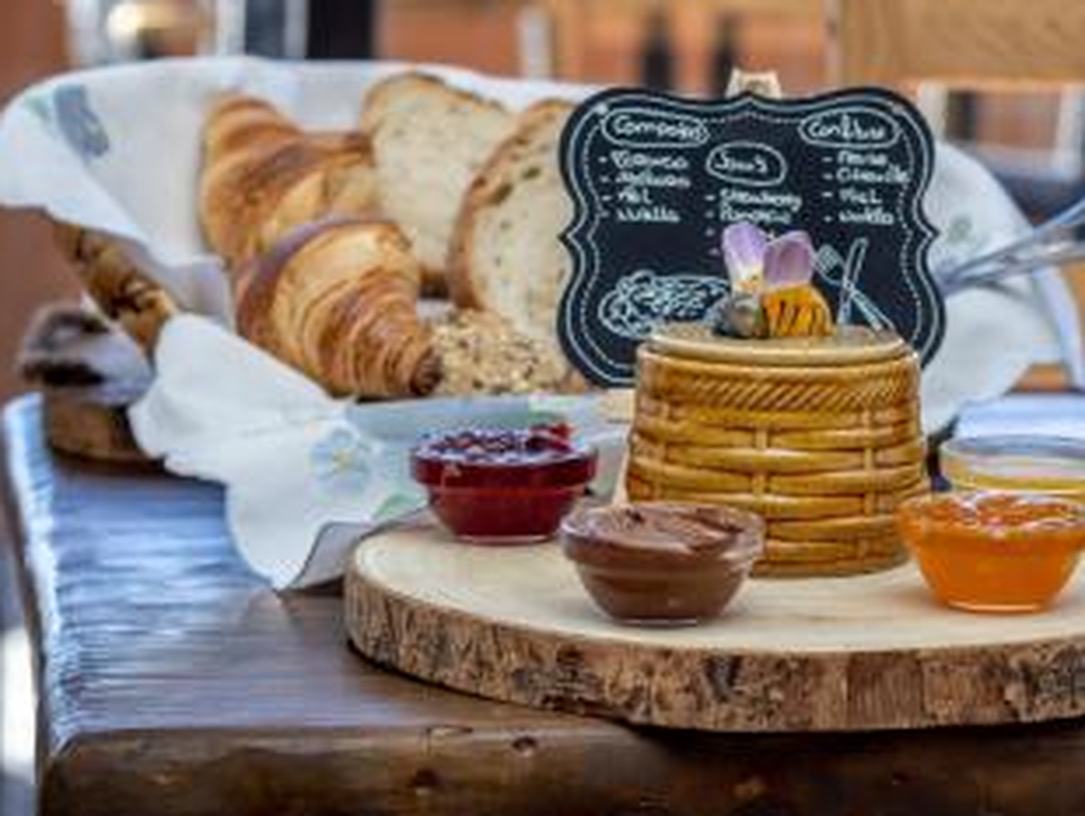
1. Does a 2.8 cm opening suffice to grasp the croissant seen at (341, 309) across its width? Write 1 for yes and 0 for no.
0
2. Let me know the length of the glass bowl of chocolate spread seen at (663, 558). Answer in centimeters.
Maybe 5.9 cm.
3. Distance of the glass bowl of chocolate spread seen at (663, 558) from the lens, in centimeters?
Roughly 147.1 cm from the viewpoint.
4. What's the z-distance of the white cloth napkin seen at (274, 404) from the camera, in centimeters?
Around 175.4 cm.
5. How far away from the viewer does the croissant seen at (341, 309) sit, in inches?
70.4 in from the camera.
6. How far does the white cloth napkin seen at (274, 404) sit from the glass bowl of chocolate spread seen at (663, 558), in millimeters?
Looks like 321 mm.
